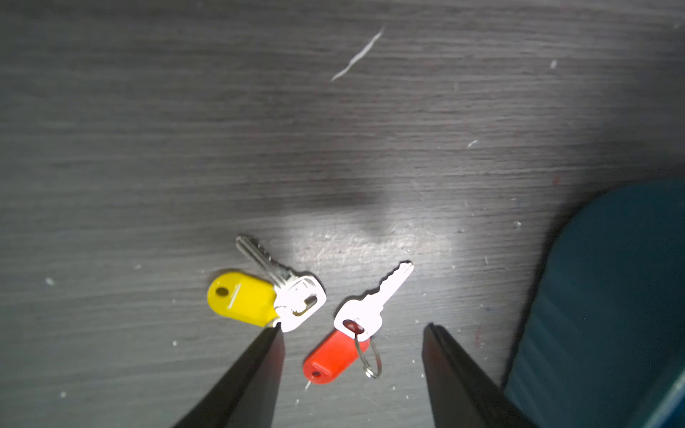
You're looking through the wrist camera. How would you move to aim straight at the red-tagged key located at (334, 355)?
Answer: Left: 8 millimeters / down: 50 millimeters.
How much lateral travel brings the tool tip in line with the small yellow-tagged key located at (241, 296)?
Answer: Left: 52 millimeters.
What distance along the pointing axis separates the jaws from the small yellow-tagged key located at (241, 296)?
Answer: 24 millimeters.
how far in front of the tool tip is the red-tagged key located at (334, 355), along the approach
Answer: 27 millimeters.
